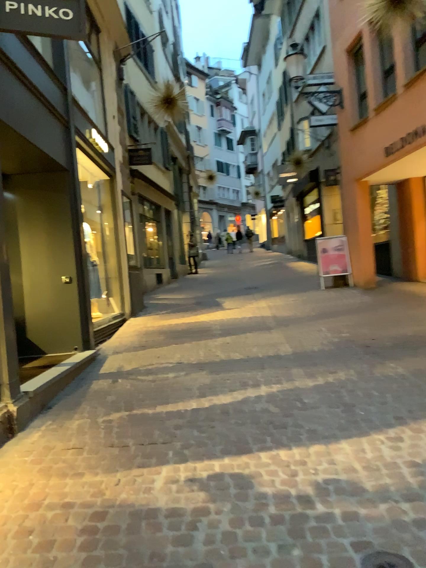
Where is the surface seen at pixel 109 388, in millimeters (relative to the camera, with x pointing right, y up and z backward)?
(-964, -1031, -4375)

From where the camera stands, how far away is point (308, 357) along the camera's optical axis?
5.00 meters

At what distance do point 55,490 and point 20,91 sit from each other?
3.43 metres

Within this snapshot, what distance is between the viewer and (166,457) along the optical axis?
289 centimetres

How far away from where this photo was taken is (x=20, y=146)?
4645mm

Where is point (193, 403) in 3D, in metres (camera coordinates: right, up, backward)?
(-0.16, -1.03, -3.84)

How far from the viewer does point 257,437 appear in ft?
10.2

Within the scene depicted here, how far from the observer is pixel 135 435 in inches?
129

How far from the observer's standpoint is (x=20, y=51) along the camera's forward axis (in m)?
4.30

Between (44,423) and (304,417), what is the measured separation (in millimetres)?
1951

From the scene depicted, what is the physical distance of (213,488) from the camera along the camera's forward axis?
2486mm

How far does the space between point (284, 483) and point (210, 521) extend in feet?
1.59

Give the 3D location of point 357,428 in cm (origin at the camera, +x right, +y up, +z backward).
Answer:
(96, -99, -309)

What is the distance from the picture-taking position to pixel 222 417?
350 cm

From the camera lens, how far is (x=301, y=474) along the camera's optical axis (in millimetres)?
2559

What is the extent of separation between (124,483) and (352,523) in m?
1.22

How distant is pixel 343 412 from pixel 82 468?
5.99 ft
